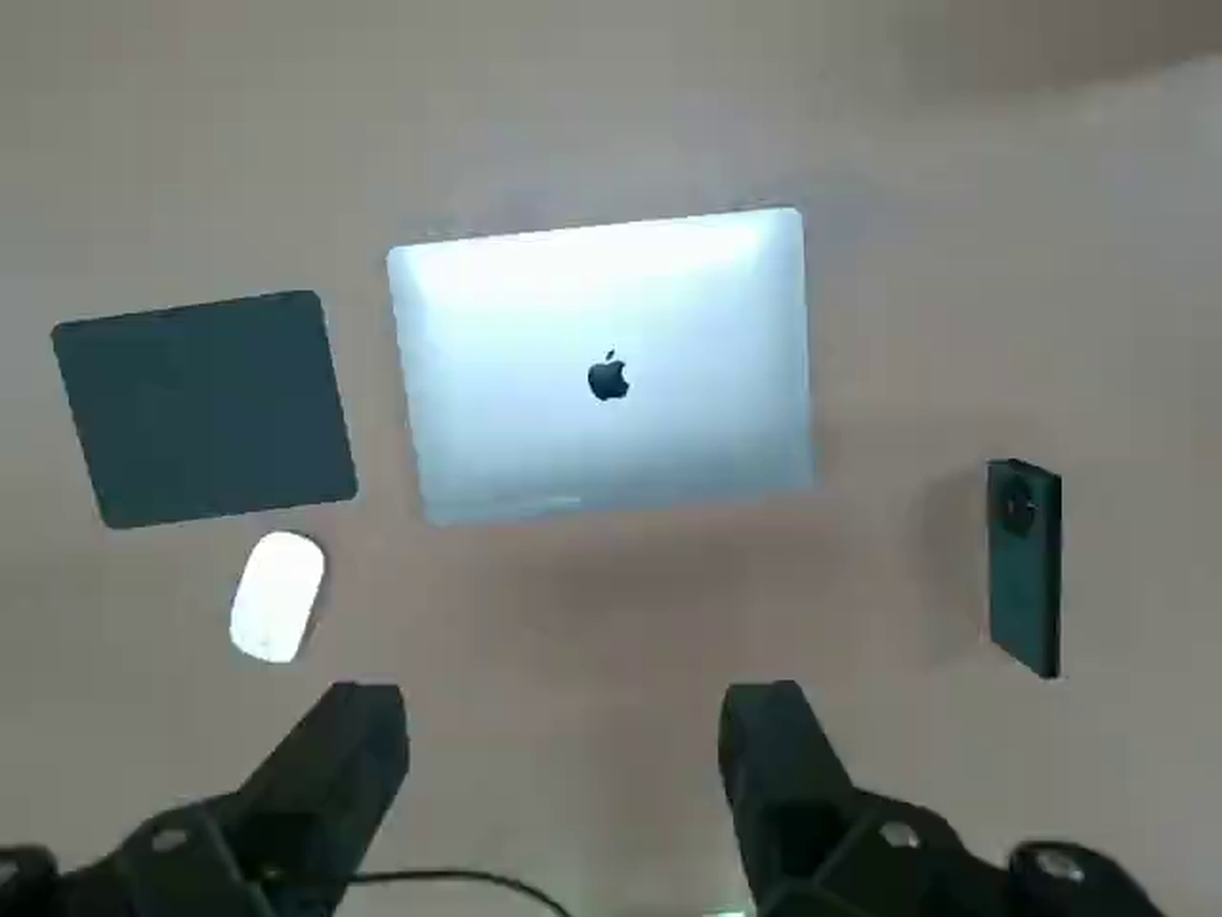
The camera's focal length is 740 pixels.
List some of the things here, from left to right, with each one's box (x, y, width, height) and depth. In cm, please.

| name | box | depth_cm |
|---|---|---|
| dark mouse pad | [52, 292, 305, 237] | 57.0 |
| white computer mouse | [229, 531, 96, 132] | 58.6 |
| silver laptop | [388, 208, 427, 317] | 55.9 |
| dark green smartphone | [987, 458, 75, 220] | 54.6 |

